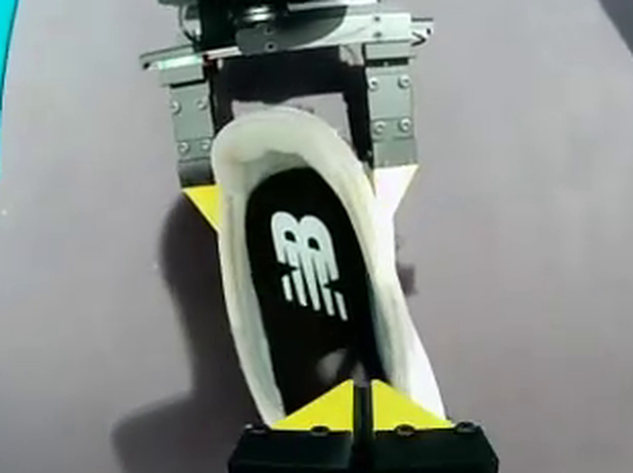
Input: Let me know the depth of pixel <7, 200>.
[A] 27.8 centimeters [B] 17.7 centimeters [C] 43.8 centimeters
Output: A
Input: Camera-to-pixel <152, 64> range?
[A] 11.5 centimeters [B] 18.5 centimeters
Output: B
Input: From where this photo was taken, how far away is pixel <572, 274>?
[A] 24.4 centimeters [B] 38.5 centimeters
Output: A
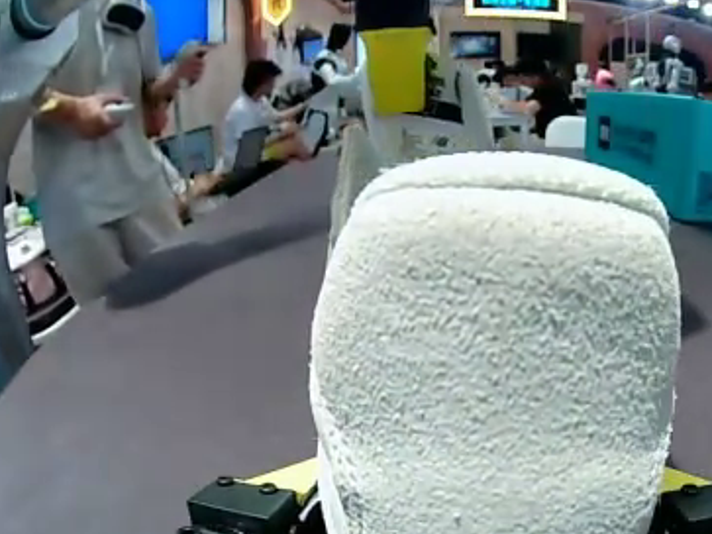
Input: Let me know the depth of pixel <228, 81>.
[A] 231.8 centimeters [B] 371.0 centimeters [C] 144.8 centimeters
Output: B
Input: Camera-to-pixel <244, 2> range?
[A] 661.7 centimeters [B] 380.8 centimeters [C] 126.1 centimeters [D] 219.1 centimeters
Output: B
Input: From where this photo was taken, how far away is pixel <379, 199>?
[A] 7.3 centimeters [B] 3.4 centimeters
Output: A
